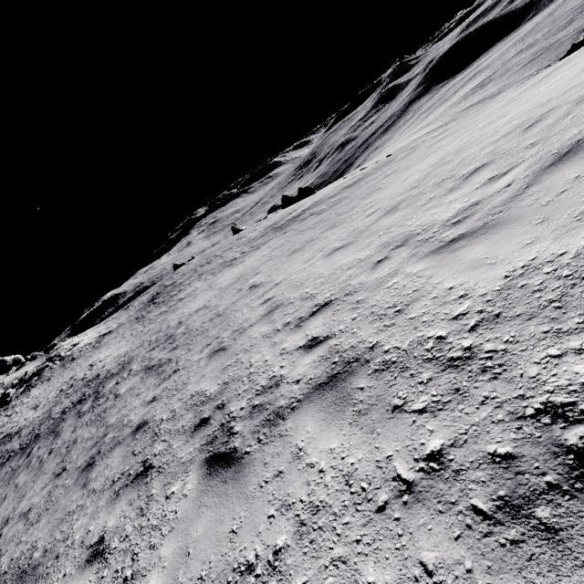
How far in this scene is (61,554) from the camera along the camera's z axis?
459cm

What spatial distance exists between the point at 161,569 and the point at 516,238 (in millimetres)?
4803

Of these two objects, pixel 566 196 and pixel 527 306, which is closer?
pixel 527 306

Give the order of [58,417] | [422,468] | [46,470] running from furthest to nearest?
[58,417] > [46,470] > [422,468]

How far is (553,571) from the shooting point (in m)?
1.16

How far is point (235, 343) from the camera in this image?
7031mm

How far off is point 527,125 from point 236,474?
26.2ft

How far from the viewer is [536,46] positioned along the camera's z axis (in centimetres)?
5950

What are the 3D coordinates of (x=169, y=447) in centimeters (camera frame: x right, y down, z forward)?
(-208, 263, 494)

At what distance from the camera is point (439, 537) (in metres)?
1.50

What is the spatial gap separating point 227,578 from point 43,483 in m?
10.2

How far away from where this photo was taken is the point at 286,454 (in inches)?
112

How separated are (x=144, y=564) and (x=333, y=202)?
55.3 feet

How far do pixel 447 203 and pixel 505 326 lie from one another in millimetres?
3930

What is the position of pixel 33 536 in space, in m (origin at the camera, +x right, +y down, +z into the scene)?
(-5.33, 5.03, 6.02)

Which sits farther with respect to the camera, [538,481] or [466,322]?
[466,322]

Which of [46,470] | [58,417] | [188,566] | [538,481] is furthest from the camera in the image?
[58,417]

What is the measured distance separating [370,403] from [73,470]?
30.0 feet

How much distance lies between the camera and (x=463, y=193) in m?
5.29

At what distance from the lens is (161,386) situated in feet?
28.0

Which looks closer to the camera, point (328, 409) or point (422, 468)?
point (422, 468)

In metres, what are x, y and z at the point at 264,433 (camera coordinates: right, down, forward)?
(-0.32, 1.65, 3.40)

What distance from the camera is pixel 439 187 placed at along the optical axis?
21.3 feet
